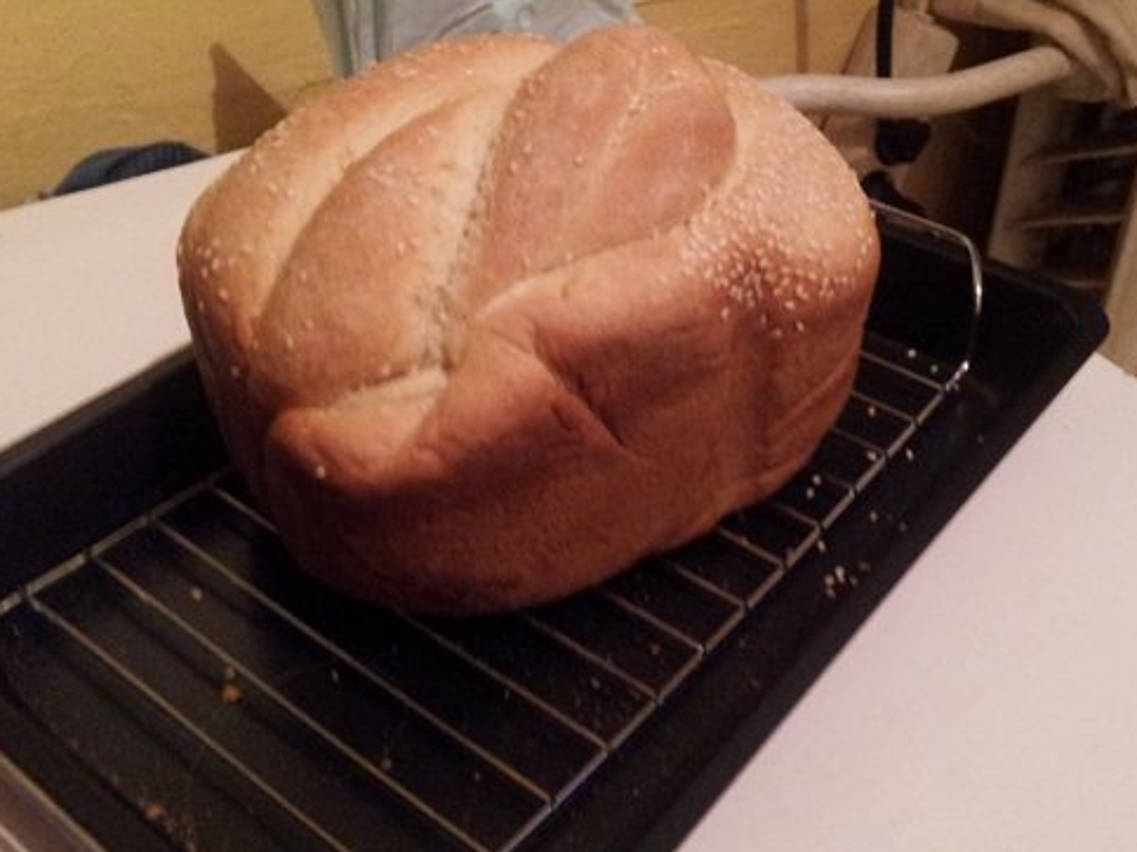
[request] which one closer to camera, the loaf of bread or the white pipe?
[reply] The loaf of bread, I think.
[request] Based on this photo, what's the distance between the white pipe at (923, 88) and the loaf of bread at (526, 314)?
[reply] approx 40.2 cm
